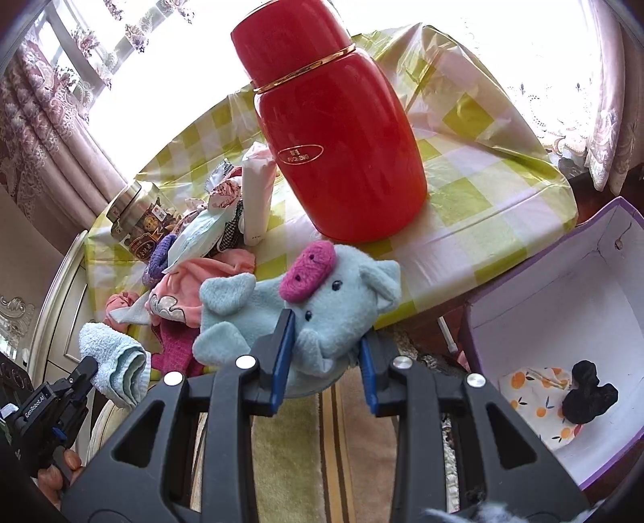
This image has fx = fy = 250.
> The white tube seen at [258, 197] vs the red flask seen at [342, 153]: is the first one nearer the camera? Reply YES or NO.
NO
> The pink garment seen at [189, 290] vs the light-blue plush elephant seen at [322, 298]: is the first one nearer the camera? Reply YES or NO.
NO
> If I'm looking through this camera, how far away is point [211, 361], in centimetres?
About 11.6 centimetres
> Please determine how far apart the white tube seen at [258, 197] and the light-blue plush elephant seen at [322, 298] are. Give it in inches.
About 7.3 inches
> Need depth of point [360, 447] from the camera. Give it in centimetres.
About 10.8 centimetres
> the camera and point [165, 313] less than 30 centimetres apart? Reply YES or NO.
YES
